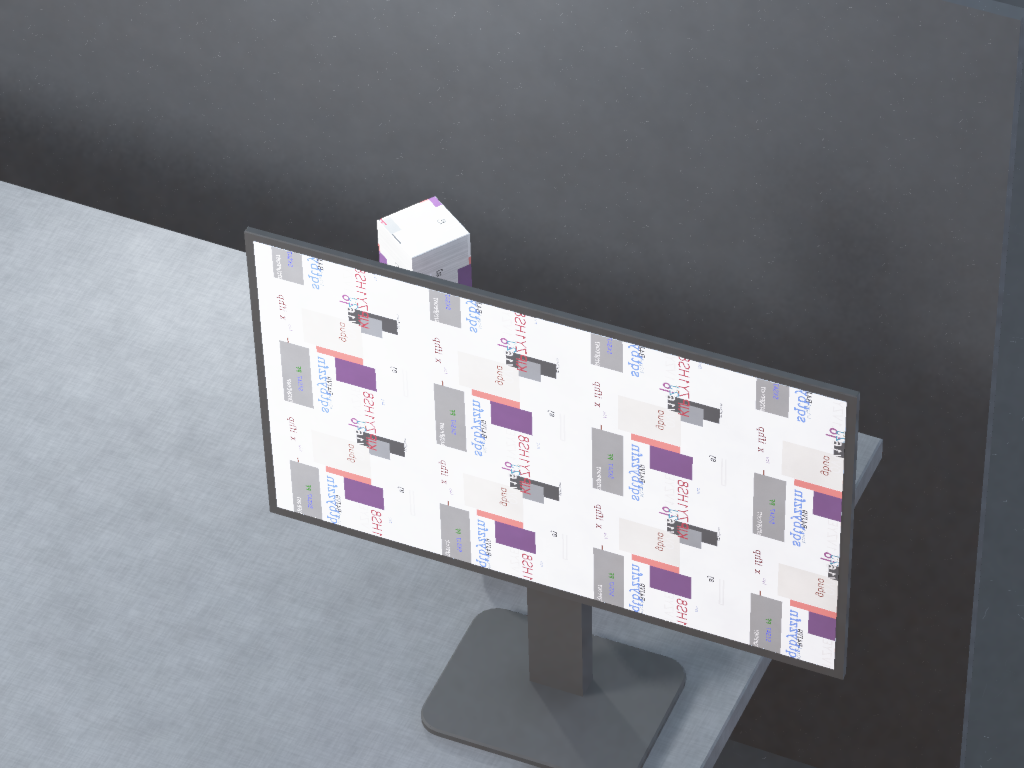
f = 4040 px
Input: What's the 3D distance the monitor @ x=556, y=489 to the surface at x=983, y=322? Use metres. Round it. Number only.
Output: 0.9
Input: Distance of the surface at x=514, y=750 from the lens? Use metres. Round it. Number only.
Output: 3.8
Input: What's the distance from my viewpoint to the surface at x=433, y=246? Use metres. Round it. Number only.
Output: 4.0
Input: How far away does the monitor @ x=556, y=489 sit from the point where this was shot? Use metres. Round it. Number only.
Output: 3.6
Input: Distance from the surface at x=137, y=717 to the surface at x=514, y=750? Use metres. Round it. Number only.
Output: 0.4
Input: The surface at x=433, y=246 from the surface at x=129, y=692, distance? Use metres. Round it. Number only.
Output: 0.5
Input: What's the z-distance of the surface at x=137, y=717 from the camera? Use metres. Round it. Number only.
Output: 3.8
